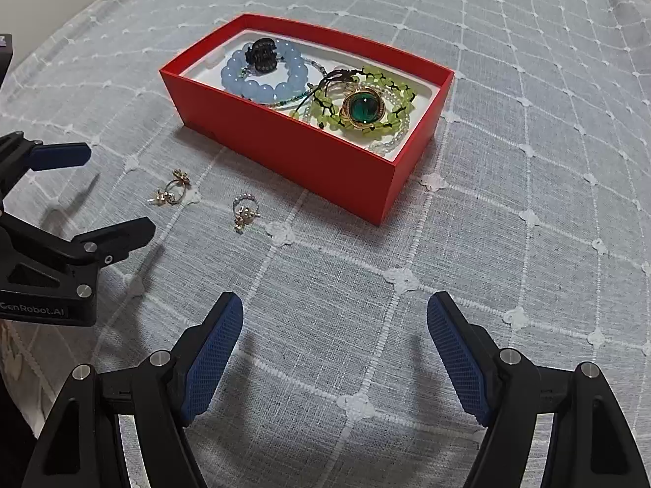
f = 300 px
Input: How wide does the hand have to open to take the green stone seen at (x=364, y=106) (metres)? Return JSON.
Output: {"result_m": 0.017}
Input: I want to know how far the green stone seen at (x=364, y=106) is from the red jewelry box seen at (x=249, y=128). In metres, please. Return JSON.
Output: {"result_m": 0.067}
